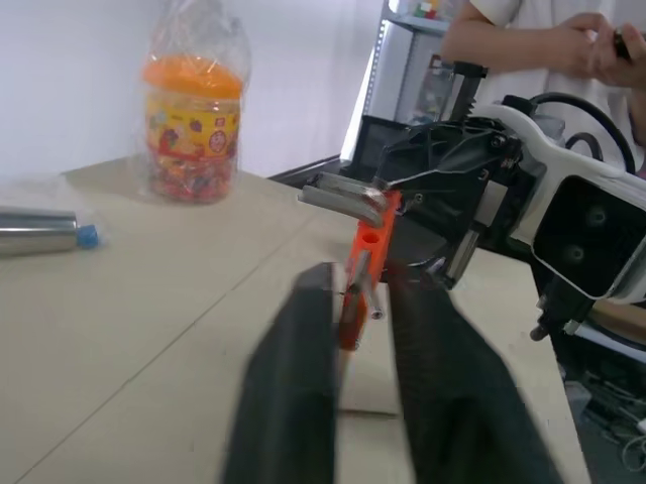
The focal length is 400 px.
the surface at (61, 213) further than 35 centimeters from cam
Yes.
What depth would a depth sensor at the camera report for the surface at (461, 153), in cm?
About 15.7 centimeters.
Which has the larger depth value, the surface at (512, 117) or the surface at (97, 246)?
The surface at (97, 246).
